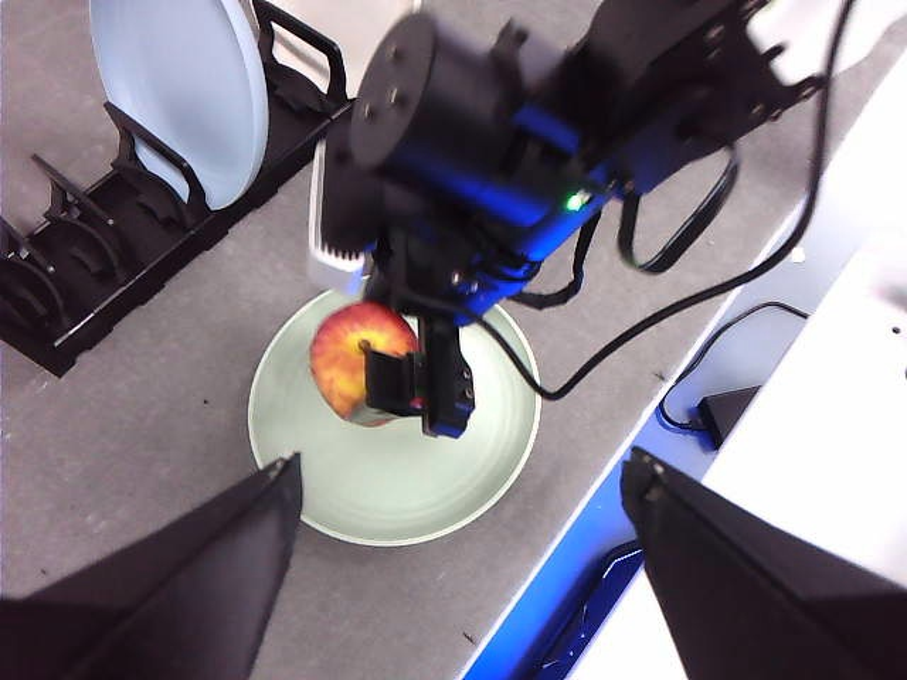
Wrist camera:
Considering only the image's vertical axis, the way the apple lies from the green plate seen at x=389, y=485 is up.
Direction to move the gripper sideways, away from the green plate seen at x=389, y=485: right.
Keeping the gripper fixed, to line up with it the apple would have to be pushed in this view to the right.
